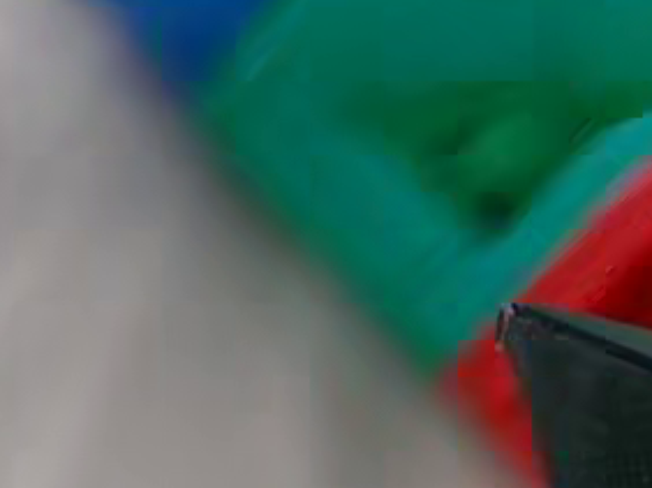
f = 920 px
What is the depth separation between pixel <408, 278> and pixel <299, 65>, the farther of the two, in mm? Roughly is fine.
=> 55 millimetres
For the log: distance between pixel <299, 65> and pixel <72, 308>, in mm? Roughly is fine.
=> 99 millimetres
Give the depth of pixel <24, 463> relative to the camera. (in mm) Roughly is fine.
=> 199 millimetres
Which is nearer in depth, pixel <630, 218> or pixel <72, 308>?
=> Pixel <630, 218>
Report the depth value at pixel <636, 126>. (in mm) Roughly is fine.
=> 207 millimetres
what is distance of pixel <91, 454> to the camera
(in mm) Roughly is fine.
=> 204 millimetres
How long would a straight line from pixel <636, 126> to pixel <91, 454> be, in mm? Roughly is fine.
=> 138 millimetres
